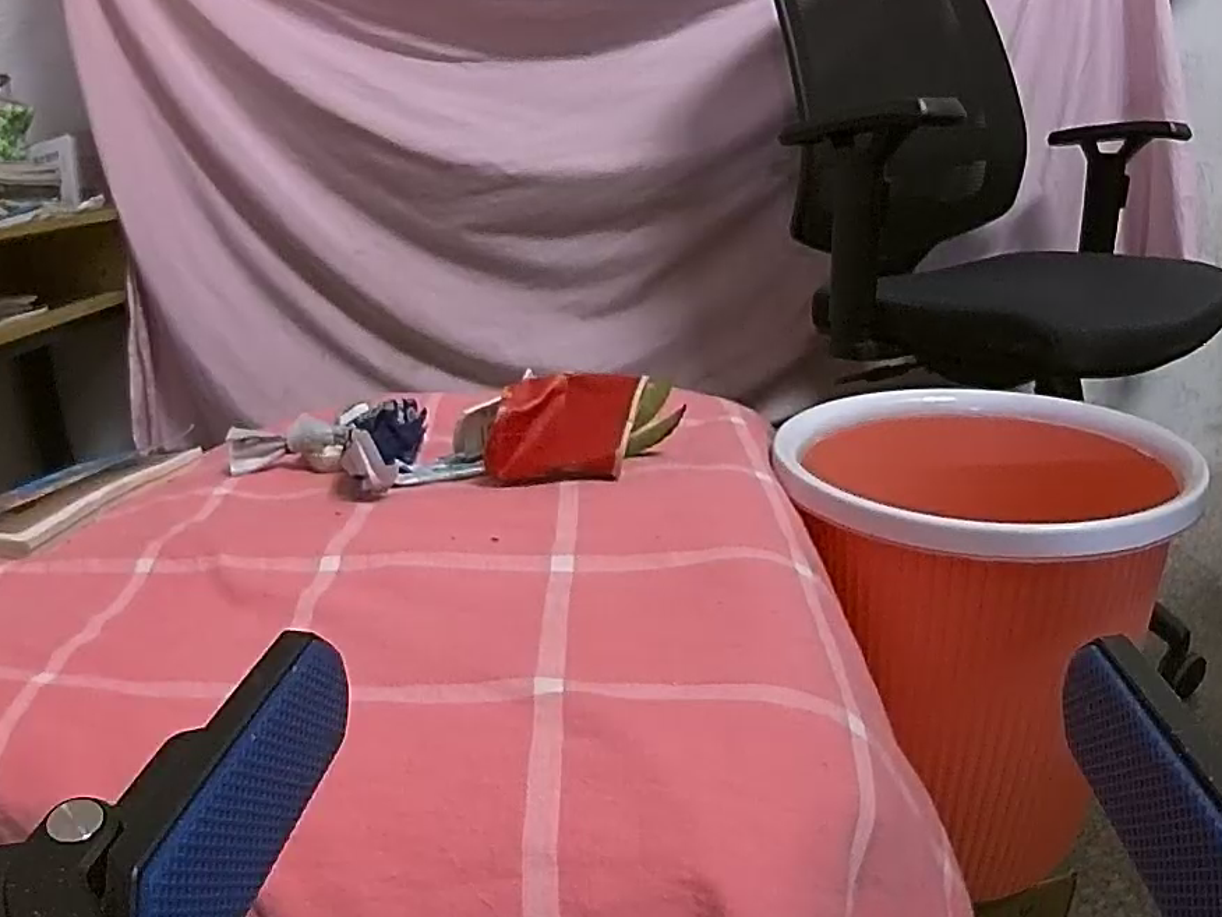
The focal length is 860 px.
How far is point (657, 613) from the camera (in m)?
0.310
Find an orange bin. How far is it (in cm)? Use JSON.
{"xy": [985, 532], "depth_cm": 38.2}
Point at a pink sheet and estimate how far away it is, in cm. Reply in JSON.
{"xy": [459, 129], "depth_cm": 119.1}
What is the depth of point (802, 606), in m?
0.325
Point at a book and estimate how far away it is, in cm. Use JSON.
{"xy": [9, 526], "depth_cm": 38.7}
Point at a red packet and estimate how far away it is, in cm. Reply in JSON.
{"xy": [560, 425], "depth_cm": 44.2}
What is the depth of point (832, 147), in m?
0.956
